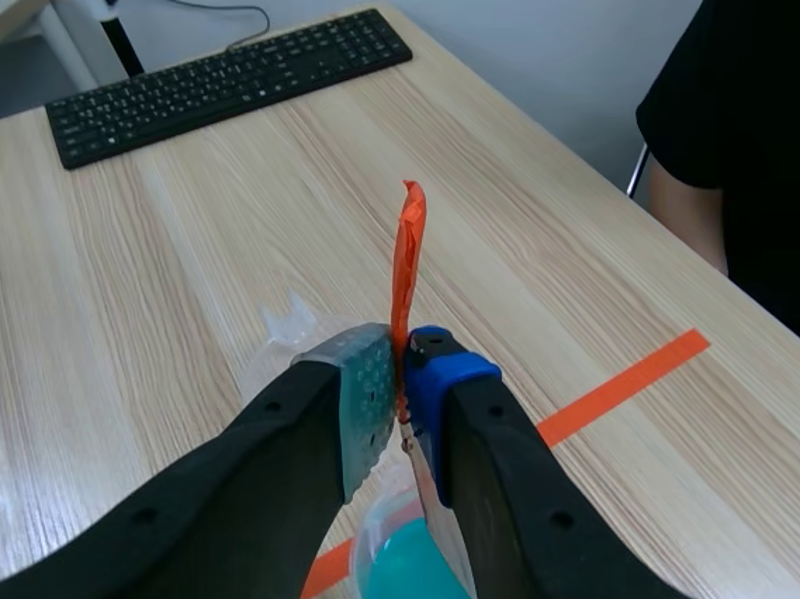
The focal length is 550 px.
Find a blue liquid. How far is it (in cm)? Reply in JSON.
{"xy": [412, 582], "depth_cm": 32.7}
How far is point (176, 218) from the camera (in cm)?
54.4
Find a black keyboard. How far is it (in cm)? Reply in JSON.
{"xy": [103, 123], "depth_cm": 61.2}
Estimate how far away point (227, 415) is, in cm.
42.0
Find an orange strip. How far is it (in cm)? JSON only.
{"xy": [331, 565], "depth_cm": 35.5}
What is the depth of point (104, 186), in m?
0.575
